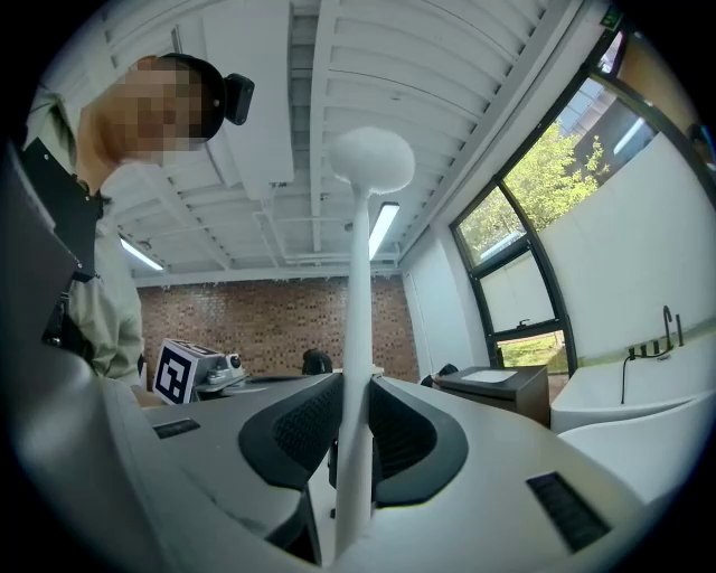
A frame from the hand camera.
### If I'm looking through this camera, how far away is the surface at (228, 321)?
Roughly 352.7 cm from the viewpoint.

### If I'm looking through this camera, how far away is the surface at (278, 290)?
Roughly 406.5 cm from the viewpoint.

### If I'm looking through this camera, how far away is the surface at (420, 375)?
Roughly 381.3 cm from the viewpoint.

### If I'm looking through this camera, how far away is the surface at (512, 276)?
Roughly 198.2 cm from the viewpoint.

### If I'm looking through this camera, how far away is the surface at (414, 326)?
Roughly 414.3 cm from the viewpoint.

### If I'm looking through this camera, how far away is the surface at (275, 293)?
Roughly 402.1 cm from the viewpoint.

